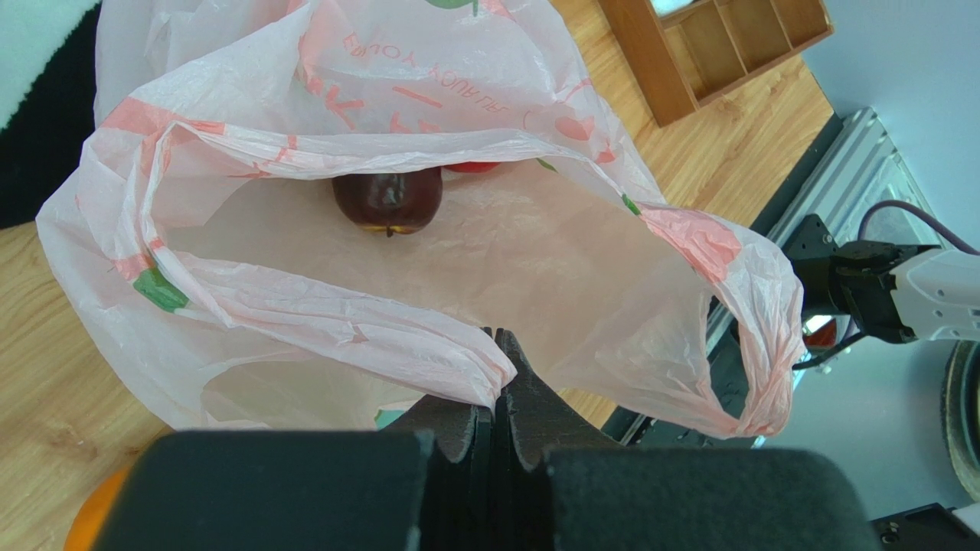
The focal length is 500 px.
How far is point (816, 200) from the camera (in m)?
0.602
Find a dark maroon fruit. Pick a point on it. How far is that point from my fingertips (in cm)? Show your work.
Where the fingertips would meet: pixel (494, 343), depth ≈ 14.9 cm
Dark maroon fruit: pixel (388, 201), depth ≈ 32.3 cm
Ahead = object depth - fingertip depth = 32.3 - 14.9 = 17.4 cm
Right of the fingertips ≈ -7.0 cm
Down from the fingertips ≈ -7.0 cm
Straight-line distance = sqrt(ahead^2 + right^2 + down^2) = sqrt(17.4^2 + (-7.0)^2 + (-7.0)^2) = 20.0 cm
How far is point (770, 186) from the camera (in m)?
0.570
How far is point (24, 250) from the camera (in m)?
0.291
